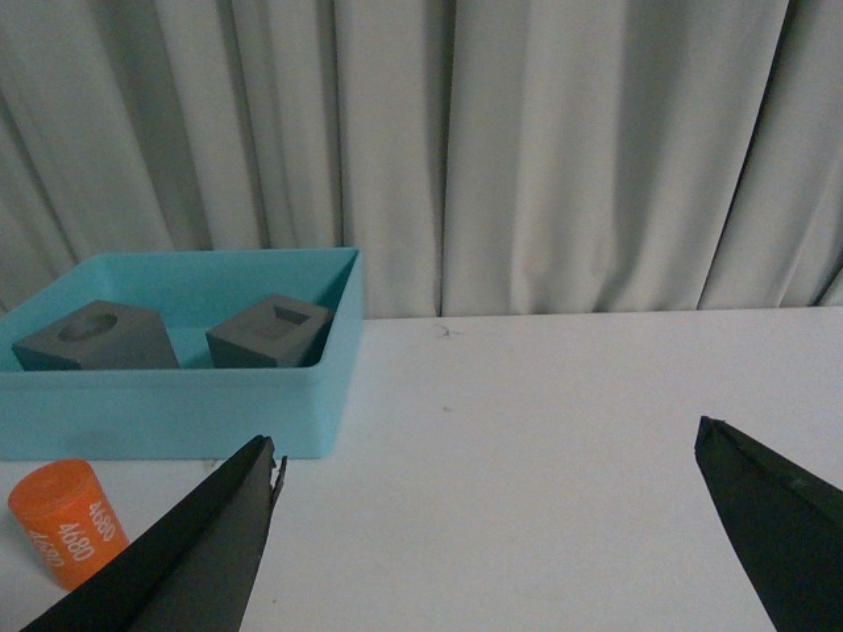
### To get the blue box at pixel <77, 424> centred in the shot as soon as possible, should the camera turn right or left?
left

### Is the gripper's right side, from the camera's view, the side facing the orange cylinder at pixel <59, 503>?
no

